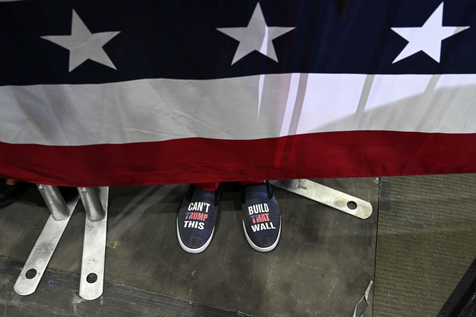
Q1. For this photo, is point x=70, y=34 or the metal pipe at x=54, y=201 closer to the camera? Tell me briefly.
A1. Point x=70, y=34.

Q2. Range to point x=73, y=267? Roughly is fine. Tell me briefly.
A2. Roughly 1.4m.

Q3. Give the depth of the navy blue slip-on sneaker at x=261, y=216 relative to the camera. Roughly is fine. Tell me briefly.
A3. Depth: 1.5m.

